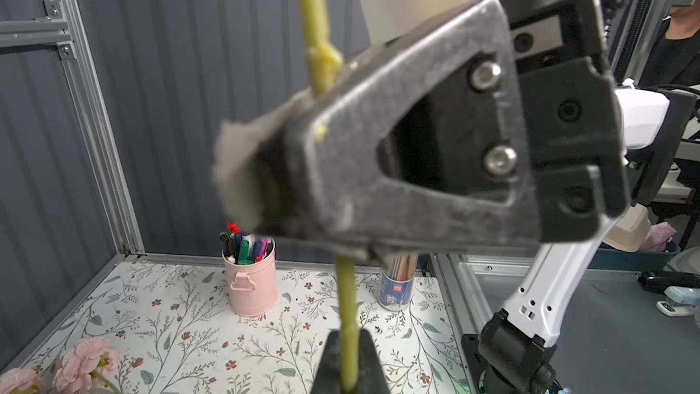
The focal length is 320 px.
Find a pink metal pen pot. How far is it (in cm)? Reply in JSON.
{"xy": [250, 280], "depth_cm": 55.7}
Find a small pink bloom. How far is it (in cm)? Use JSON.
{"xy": [92, 356], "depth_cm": 47.2}
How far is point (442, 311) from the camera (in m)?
0.624
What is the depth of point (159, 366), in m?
0.508
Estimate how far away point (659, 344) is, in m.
0.582
